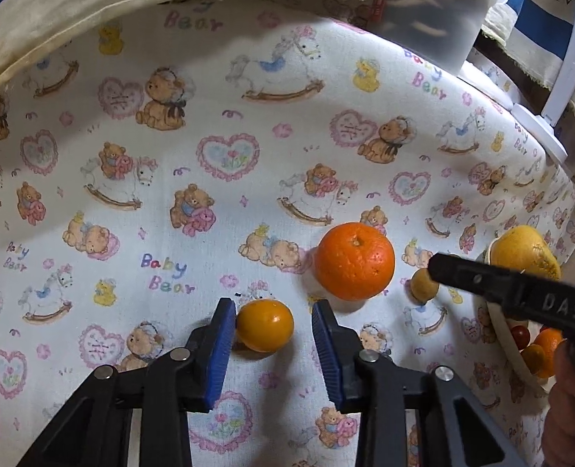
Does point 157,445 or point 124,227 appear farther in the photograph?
point 124,227

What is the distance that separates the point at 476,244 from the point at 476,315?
0.308ft

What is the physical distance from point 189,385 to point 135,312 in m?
0.084

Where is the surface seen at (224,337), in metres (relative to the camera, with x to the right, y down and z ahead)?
(-0.023, 0.038, 0.088)

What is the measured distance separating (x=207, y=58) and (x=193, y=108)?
0.095ft

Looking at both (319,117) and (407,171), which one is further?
(407,171)

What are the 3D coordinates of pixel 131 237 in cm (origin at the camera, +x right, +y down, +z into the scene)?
(-10.3, 0.2, 15.0)

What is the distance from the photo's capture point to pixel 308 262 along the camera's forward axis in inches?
6.94

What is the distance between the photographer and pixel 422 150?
154 mm

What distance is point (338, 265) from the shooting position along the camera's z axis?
0.470 ft

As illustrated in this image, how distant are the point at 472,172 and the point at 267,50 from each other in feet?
0.598

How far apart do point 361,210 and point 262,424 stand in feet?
0.507

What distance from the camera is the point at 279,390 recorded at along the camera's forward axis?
0.116m

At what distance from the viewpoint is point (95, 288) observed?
12.4cm

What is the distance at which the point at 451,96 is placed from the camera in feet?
0.405

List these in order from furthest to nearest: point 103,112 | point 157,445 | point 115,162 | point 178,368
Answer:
point 115,162
point 103,112
point 178,368
point 157,445

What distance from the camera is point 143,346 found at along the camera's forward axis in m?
0.112

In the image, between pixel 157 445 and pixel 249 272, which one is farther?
pixel 249 272

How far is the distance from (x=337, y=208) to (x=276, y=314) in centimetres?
9.6

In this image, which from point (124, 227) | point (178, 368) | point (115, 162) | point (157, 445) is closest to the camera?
point (157, 445)

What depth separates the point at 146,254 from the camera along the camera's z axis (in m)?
0.149

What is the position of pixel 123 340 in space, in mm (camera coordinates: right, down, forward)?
(-87, 57, 110)

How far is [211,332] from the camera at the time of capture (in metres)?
0.084
